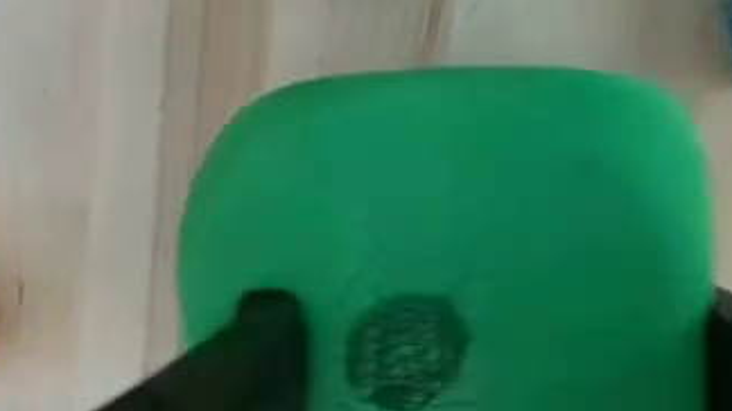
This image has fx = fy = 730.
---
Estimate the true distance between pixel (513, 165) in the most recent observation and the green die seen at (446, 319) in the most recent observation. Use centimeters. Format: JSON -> {"answer_cm": 2.0}
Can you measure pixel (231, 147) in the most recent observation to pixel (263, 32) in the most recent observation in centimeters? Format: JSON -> {"answer_cm": 7.5}
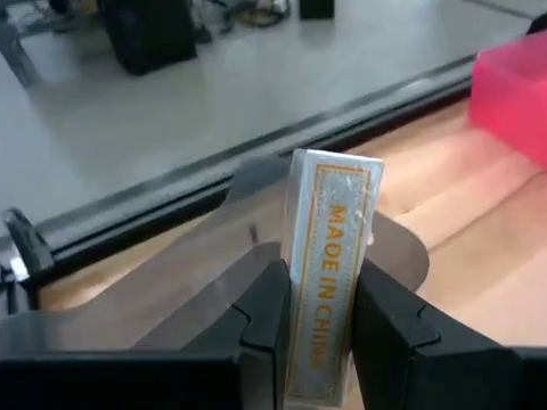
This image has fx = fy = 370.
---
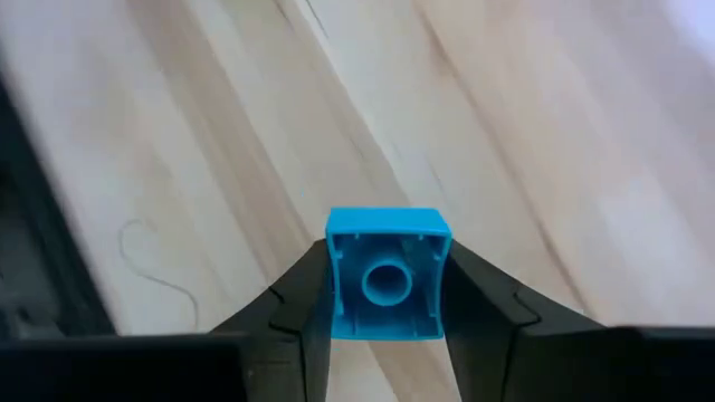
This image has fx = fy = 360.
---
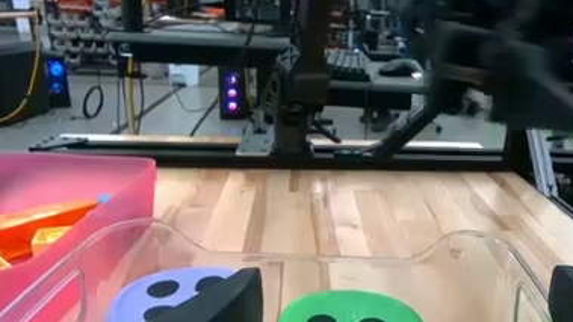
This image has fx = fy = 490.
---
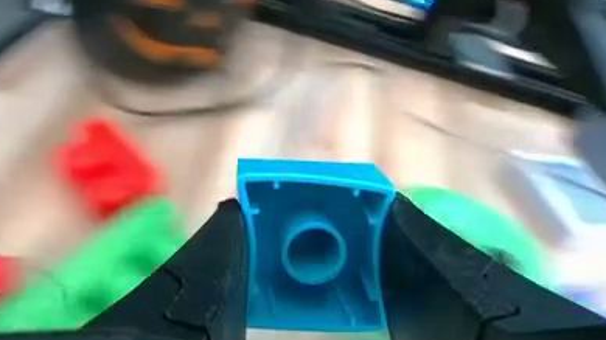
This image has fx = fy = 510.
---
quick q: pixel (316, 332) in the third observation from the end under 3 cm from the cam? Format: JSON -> {"answer": false}
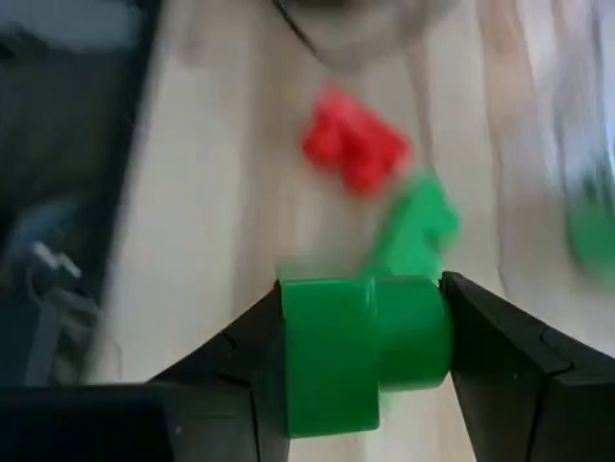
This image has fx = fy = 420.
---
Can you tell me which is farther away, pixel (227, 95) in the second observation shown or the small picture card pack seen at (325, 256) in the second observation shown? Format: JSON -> {"answer": "pixel (227, 95) in the second observation shown"}
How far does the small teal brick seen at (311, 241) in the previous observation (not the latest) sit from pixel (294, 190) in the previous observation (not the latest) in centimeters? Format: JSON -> {"answer_cm": 1.2}
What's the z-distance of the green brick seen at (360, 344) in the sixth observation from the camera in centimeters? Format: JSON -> {"answer_cm": 8.5}
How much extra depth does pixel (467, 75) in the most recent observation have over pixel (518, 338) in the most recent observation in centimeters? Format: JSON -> {"answer_cm": 23.8}
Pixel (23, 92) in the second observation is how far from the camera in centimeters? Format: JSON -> {"answer_cm": 230.1}
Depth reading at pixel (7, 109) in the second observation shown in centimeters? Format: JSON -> {"answer_cm": 217.4}
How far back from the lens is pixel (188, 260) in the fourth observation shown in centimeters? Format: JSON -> {"answer_cm": 50.9}
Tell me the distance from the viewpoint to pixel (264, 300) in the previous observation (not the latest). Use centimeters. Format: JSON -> {"answer_cm": 10.2}
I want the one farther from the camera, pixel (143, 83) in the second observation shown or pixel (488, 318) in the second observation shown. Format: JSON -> {"answer": "pixel (143, 83) in the second observation shown"}
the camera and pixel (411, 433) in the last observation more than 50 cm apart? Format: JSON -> {"answer": false}
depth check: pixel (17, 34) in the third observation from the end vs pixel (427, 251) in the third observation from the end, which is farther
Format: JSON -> {"answer": "pixel (17, 34) in the third observation from the end"}
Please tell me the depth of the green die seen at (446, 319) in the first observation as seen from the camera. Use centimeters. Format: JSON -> {"answer_cm": 8.6}
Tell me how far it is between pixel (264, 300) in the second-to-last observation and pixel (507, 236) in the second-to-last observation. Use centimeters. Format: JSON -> {"answer_cm": 18.7}
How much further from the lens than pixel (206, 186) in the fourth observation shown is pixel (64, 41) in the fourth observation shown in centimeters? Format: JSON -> {"answer_cm": 432.8}
